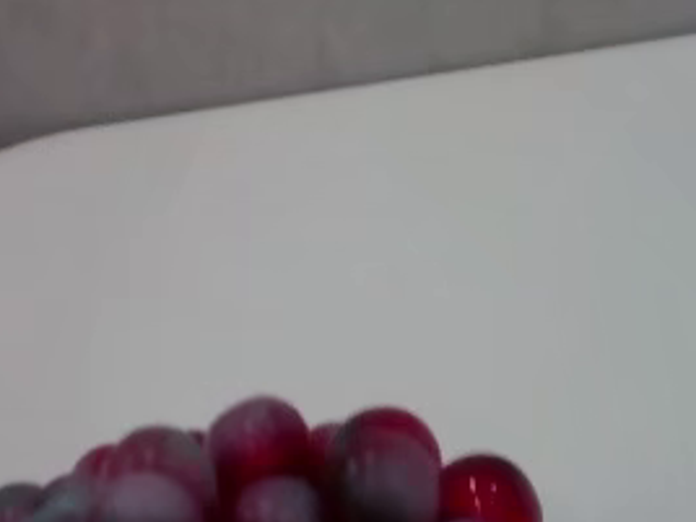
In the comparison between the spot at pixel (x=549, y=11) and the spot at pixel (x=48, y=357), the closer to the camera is the spot at pixel (x=48, y=357).
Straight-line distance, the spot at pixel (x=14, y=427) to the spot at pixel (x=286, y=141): 18.3 cm.
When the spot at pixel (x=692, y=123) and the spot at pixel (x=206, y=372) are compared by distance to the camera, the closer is the spot at pixel (x=206, y=372).
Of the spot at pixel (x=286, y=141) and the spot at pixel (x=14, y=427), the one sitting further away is the spot at pixel (x=286, y=141).
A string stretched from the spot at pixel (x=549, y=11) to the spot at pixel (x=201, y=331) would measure 20.6 cm.
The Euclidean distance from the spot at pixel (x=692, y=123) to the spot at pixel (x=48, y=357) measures 22.0 cm.
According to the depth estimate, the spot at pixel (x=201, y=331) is 43.6 cm from the camera.
